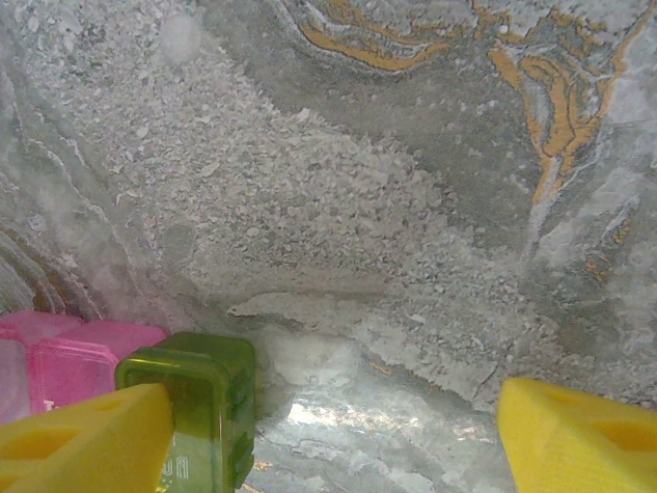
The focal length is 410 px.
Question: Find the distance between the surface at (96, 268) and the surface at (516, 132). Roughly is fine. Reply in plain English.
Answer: Close to 5 inches.

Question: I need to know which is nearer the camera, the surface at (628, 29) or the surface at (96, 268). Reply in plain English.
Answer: It's the surface at (628, 29).

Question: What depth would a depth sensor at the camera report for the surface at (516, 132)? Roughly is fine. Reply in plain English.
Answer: I'd say 4 inches.

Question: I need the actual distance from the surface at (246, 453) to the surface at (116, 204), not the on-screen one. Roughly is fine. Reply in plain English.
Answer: They're about 3 inches apart.

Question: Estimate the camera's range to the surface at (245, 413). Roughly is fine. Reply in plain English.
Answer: The surface at (245, 413) sits about 4 inches away.

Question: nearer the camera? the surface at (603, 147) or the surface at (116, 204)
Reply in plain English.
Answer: The nearer one is the surface at (603, 147).

